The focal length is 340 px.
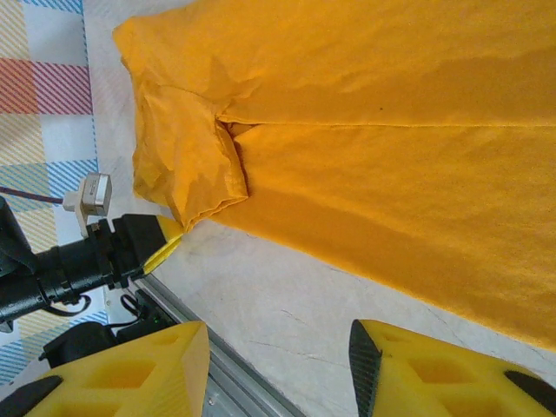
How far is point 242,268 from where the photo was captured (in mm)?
349

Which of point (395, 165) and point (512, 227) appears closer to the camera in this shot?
point (512, 227)

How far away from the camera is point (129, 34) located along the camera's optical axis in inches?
15.44

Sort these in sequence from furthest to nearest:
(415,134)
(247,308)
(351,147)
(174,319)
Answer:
(174,319) > (247,308) > (351,147) > (415,134)

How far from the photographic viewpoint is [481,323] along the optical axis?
0.18 m

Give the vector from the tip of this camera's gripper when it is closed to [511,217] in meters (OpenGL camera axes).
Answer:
(0.115, 0.031, -0.073)

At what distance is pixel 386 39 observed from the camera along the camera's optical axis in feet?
0.64

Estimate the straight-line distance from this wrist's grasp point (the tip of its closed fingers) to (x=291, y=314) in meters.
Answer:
0.22

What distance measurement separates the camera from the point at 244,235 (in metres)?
0.34

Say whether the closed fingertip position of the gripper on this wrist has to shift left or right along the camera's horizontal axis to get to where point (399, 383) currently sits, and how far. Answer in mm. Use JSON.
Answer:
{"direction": "right", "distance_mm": 20}

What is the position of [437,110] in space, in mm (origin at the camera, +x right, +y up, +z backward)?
(87, 52, -180)

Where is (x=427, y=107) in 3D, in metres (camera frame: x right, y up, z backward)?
(0.083, 0.055, -0.183)

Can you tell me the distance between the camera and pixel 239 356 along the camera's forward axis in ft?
1.27

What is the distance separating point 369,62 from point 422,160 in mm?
68

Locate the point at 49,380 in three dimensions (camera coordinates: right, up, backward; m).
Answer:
(-0.041, -0.031, -0.062)

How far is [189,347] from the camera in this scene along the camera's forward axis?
0.247 feet

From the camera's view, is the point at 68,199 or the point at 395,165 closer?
the point at 395,165

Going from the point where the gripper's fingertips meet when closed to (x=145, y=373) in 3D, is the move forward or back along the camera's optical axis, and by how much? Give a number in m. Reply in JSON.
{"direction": "back", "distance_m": 0.023}

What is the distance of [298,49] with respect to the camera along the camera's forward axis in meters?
0.24

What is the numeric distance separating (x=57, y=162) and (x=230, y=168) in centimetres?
50.4

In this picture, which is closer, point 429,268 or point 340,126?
point 429,268

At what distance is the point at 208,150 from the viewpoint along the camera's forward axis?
0.32 metres

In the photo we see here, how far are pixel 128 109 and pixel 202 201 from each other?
0.24 m

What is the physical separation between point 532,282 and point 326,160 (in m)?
0.14

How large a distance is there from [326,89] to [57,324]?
76.2cm

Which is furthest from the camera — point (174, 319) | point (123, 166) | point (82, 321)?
point (82, 321)

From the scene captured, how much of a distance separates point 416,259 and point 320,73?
137mm
